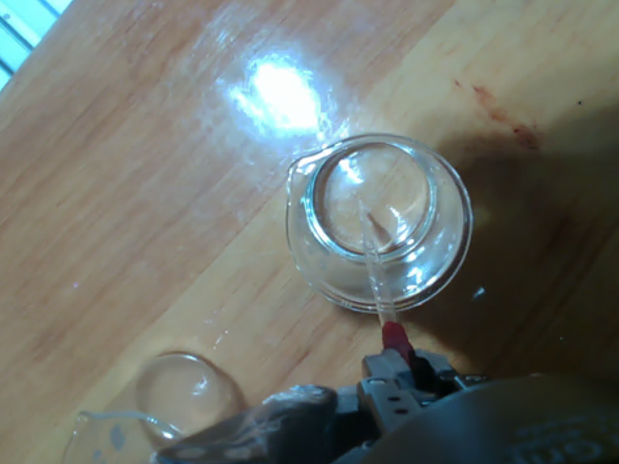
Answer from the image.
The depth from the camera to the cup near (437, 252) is 311 millimeters.
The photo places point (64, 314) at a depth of 380 millimeters.
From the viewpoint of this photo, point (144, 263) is 372 millimeters away.
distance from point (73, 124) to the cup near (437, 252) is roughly 230 millimeters
